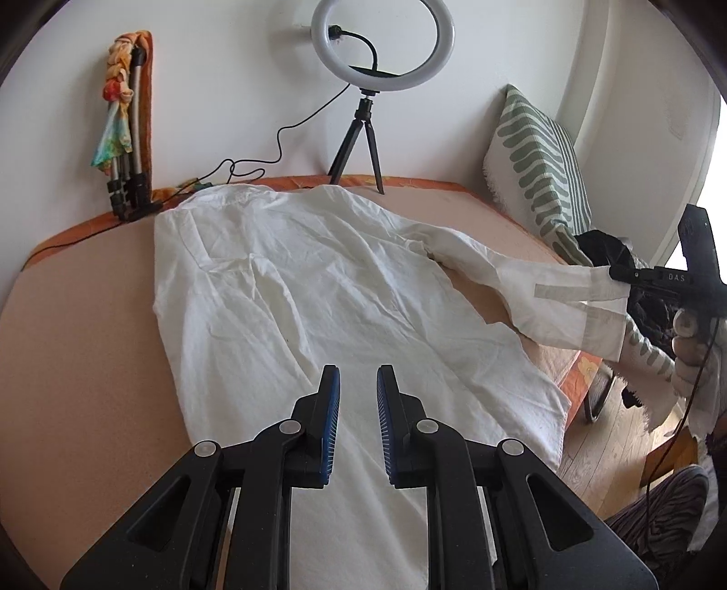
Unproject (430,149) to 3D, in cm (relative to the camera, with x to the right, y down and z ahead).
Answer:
(20.5, -42.7, 68.3)

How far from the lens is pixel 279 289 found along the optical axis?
27.1 centimetres

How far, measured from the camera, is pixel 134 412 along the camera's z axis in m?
0.159

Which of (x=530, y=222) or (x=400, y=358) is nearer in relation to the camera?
(x=400, y=358)

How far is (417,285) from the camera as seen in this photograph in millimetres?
338

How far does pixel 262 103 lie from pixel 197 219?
265 mm

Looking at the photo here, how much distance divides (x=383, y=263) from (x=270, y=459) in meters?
0.304

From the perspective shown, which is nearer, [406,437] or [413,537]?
[406,437]

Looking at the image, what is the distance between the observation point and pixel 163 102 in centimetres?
29.9

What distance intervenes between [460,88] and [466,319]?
0.672 m

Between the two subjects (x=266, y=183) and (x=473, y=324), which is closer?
(x=473, y=324)

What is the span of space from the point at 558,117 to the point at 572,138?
0.385ft

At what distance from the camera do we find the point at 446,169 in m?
0.765

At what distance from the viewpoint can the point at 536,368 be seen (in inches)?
10.98

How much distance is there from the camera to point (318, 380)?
217 mm

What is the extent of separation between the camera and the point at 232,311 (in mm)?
237

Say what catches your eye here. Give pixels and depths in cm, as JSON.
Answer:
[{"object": "green-and-white striped cushion", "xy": [536, 159], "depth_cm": 64.7}, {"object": "plain white shirt", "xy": [318, 290], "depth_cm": 29.4}]

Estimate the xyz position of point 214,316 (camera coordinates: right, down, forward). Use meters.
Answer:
(-0.128, 0.014, 0.226)
